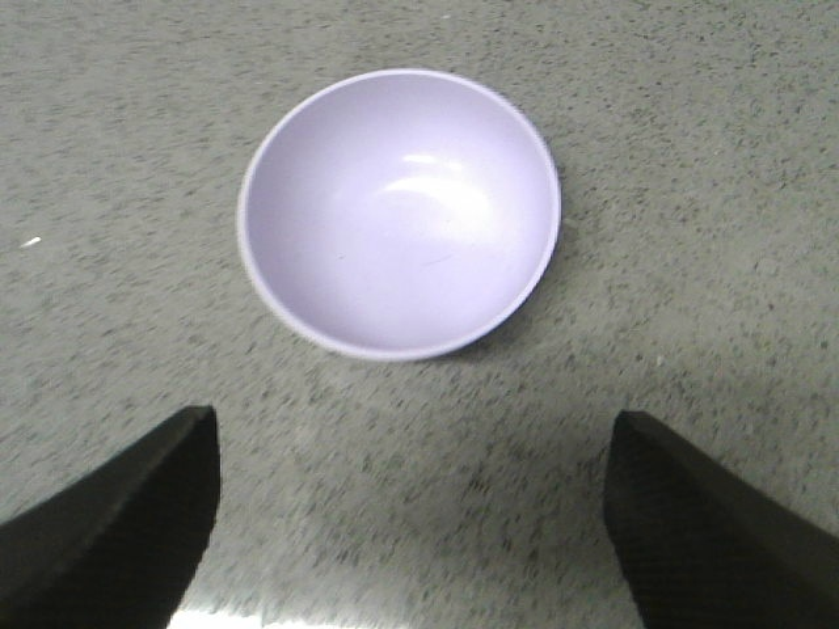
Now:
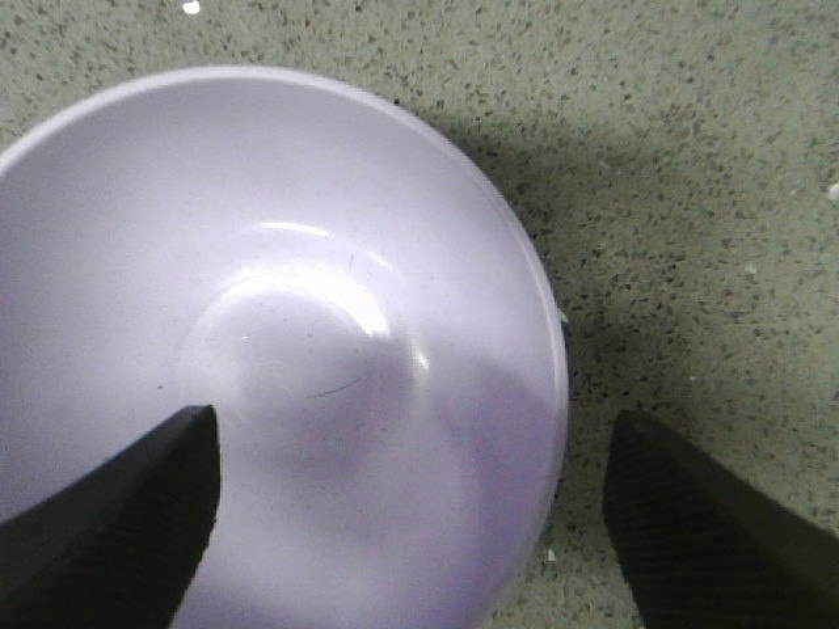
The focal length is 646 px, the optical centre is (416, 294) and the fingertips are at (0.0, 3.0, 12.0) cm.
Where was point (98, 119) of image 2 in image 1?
[331, 96]
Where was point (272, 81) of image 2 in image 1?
[422, 76]
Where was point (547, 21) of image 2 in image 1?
[558, 70]
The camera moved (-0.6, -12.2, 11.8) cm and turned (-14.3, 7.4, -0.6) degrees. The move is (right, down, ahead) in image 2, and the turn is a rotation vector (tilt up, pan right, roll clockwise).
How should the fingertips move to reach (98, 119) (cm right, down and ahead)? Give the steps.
Same point in image 1: (331, 96)
Lens distortion: small
Corrected for the turn = (331, 96) rotated by (14.3, -7.4, 0.6) degrees = (231, -110)
Disparity in y = -110 - 119 = -229 px
Pixels from centre = -110 - 294 = -404 px
Depth = (focal length * move down - pixels from centre * move ahead) / disparity = (646 * (-12.2) - (-404) * 11.8) / (-229) = (-7881.2 - (-4767.2)) / (-229) = -3114 / (-229) = 13.6 cm
Right of the camera = (x - centre x) * depth / focal length = (98 - 416) * 13.6 / 646 = -6.7 cm
Down from the camera = (y - centre y) * depth / focal length = (119 - 294) * 13.6 / 646 = -3.7 cm
Offset = (right, down, depth) - fingertips = (-6.7, -3.7, 13.6) - (0.0, 3.0, 12.0) = (-6.7, -6.7, 1.6) cm
Between the fingers? no
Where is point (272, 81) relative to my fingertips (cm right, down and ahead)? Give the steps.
Same point in image 1: (422, 76)
Lens distortion: small
Corrected for the turn = (422, 76) rotated by (14.3, -7.4, 0.6) degrees = (337, -128)
Disparity in y = -128 - 81 = -209 px
Pixels from centre = -128 - 294 = -422 px
Depth = (focal length * move down - pixels from centre * move ahead) / disparity = (646 * (-12.2) - (-422) * 11.8) / (-209) = (-7881.2 - (-4979.6)) / (-209) = -2901.6 / (-209) = 13.9 cm
Right of the camera = (x - centre x) * depth / focal length = (272 - 416) * 13.9 / 646 = -3.1 cm
Down from the camera = (y - centre y) * depth / focal length = (81 - 294) * 13.9 / 646 = -4.6 cm
Offset = (right, down, depth) - fingertips = (-3.1, -4.6, 13.9) - (0.0, 3.0, 12.0) = (-3.1, -7.6, 1.9) cm
Between the fingers? no
